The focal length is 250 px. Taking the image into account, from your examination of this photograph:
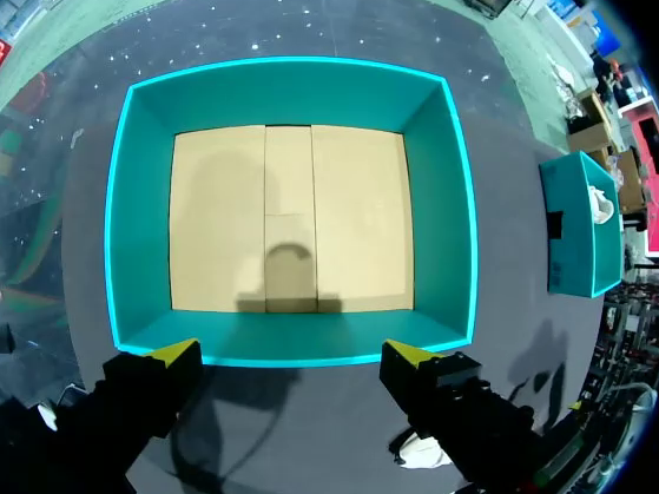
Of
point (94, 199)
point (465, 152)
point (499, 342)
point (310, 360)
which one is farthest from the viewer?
point (499, 342)

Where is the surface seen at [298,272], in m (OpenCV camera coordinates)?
(-0.041, 0.035, 0.332)

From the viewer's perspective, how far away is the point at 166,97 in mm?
215

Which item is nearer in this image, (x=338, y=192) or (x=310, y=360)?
(x=310, y=360)

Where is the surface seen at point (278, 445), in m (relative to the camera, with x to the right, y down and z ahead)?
(-0.077, 0.343, 0.326)

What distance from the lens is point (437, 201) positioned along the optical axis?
0.935 feet

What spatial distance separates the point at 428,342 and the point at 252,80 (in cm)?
33.4

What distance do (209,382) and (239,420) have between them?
8.5 centimetres

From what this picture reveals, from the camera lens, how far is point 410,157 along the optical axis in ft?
1.127

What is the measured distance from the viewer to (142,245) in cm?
23.5

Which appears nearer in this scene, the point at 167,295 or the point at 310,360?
the point at 310,360

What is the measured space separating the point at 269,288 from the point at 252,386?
0.159m

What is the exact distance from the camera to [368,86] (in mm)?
249

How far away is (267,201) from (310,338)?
0.190 metres

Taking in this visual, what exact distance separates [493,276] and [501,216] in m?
0.113

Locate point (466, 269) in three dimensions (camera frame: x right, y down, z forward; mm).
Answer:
(144, 22, 233)

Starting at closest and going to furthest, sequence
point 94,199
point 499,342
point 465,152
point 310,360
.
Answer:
point 310,360 → point 465,152 → point 94,199 → point 499,342

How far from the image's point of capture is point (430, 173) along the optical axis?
29.5 cm

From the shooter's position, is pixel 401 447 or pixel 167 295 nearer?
pixel 167 295

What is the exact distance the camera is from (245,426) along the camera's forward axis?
31.9 cm

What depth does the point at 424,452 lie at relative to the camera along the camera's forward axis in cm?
30.6

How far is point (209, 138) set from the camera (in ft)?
1.032

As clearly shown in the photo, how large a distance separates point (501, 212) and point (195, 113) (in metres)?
0.532
